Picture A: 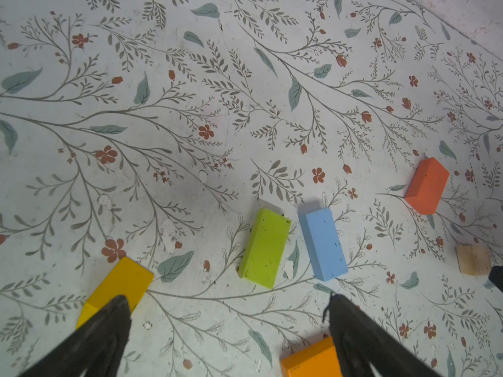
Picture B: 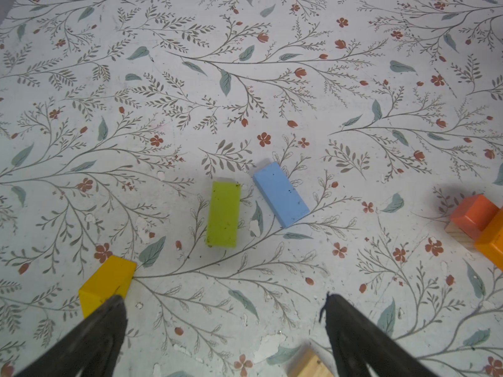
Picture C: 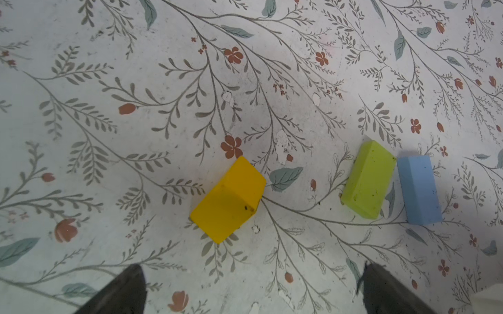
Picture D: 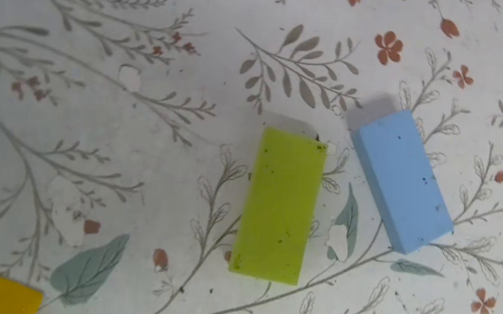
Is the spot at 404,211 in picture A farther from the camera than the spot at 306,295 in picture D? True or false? True.
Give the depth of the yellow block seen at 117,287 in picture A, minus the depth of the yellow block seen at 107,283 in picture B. -1.1 in.
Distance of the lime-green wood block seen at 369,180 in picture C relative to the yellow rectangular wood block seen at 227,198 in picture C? 5.1 in.
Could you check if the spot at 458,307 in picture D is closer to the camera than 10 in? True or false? True.
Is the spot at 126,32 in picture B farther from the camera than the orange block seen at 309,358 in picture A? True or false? True.
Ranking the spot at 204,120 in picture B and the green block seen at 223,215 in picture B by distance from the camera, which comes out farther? The spot at 204,120 in picture B.
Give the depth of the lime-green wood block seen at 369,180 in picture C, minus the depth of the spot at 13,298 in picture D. 1.3 in.
